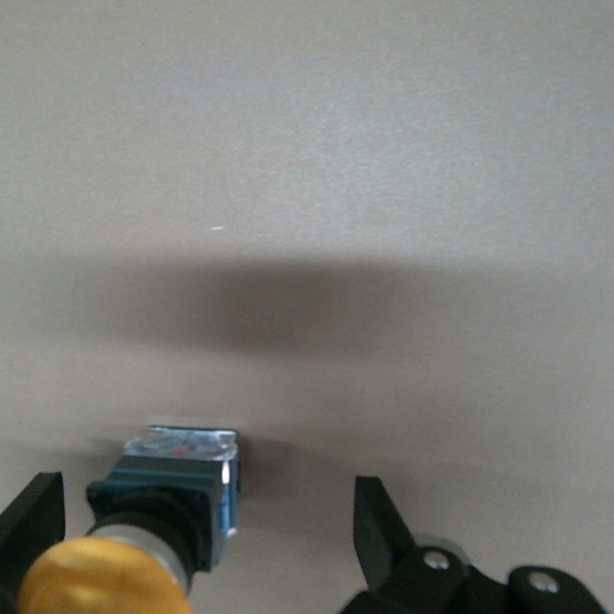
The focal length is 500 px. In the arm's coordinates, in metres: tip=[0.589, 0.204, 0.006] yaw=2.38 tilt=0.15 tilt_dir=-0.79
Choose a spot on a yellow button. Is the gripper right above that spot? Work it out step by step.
Yellow button: pixel (110, 576)
Spot straight below the gripper: (213, 489)
Gap right in the picture ≈ -0.008 m
Gap up in the picture ≈ 0.013 m (as if seen from straight overhead; perspective puts the point's pixel below the landing spot)
Picture right, in the arm's axes = (cos(yaw), sin(yaw)) = (cos(2.38), sin(2.38)) = (-0.724, 0.690)
Picture up, in the arm's axes = (-sin(yaw), cos(yaw)) = (-0.690, -0.724)
Move = gap right × picture right + gap up × picture up = -0.008 × (-0.724, 0.690) + 0.013 × (-0.690, -0.724) = (-0.003, -0.015) m
Goal = tip + move = (0.589, 0.204) + (-0.003, -0.015) = (0.586, 0.189) m
Length of the move = √((-0.003)² + (-0.015)²) = 0.015 m
Lined up (within 0.02 m)? 0.015 < 0.02, so yes
